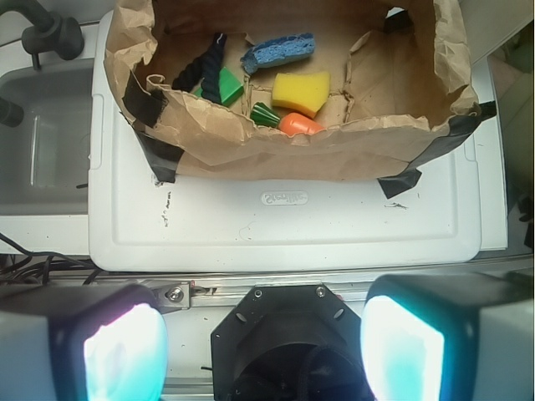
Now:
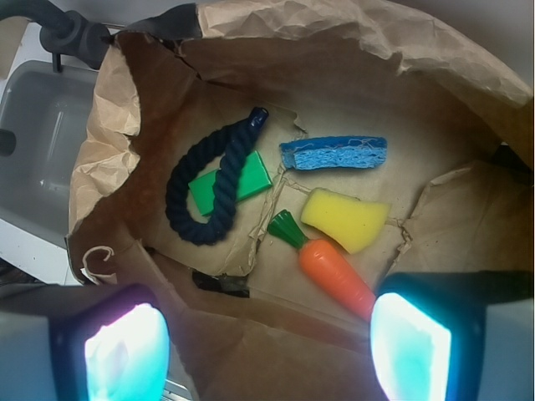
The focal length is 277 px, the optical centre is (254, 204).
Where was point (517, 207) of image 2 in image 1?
[411, 51]
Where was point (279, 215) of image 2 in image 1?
[256, 105]
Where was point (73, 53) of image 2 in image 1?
[53, 45]
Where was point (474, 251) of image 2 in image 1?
[397, 93]
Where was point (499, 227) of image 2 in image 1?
[406, 69]
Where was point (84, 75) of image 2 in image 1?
[62, 65]
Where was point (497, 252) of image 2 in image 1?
[412, 86]
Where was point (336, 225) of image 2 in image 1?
[298, 94]
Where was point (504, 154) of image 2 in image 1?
[390, 23]
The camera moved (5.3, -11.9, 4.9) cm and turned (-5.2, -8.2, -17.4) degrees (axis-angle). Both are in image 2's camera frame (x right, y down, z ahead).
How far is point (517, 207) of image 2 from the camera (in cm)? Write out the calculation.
Same point in image 1: (411, 51)
Lens distortion: too large to triangulate
Estimated depth ≈ 17.4 cm
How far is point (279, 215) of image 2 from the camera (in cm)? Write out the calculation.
Same point in image 1: (256, 105)
Lens distortion: small
Corrected for the turn = (256, 105) rotated by (5.2, 8.2, 17.4) degrees = (332, 85)
Parallax in y = 85 − 215 = -130 px
Pixels from centre = 85 − 204 = -119 px
Depth = (focal length × move down − pixels from centre × move ahead) / parallax = (277 × (-11.9) − (-119) × 4.9) / (-130) = (-3296.3 − (-583.1)) / (-130) = -2713.2 / (-130) = 20.9 cm
